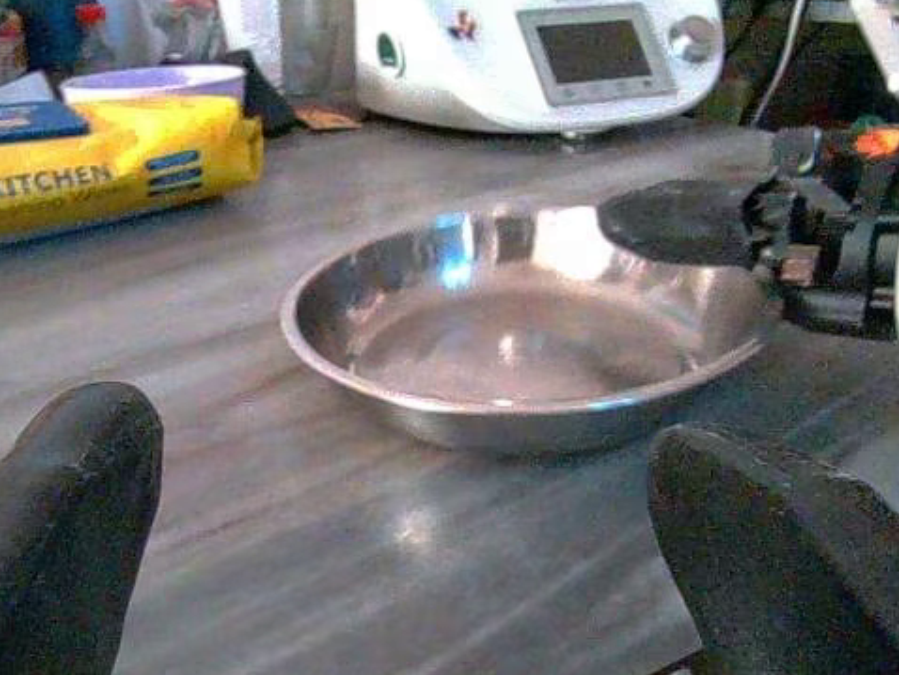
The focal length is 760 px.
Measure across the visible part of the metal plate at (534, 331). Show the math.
True size: about 14.9 cm
Opposite edges: (291, 346), (778, 317)
Size in the image = sqrt((778 - 291)^2 + (346 - 317)^2) = 488 px
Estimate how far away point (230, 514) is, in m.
0.201
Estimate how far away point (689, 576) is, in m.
0.093
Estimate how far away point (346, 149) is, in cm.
57.4
